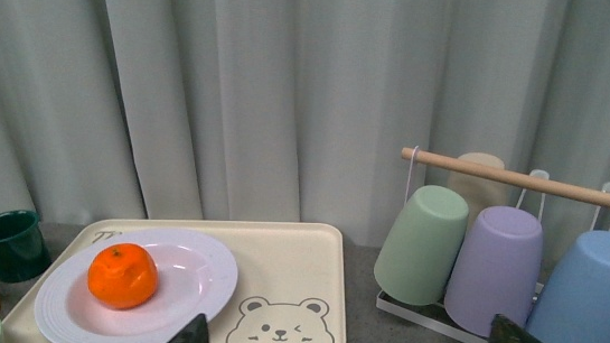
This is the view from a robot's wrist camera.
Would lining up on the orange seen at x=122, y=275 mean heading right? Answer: No.
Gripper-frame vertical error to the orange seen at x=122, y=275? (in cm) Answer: It's 22.5 centimetres down.
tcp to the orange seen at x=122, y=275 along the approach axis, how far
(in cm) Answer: Still 32.2 centimetres.
